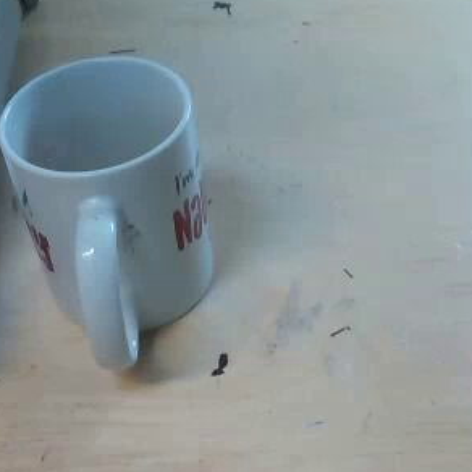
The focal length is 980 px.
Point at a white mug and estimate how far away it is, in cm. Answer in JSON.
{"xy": [99, 134], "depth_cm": 45.4}
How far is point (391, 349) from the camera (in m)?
0.43
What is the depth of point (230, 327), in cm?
45.0
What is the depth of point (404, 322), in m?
0.44
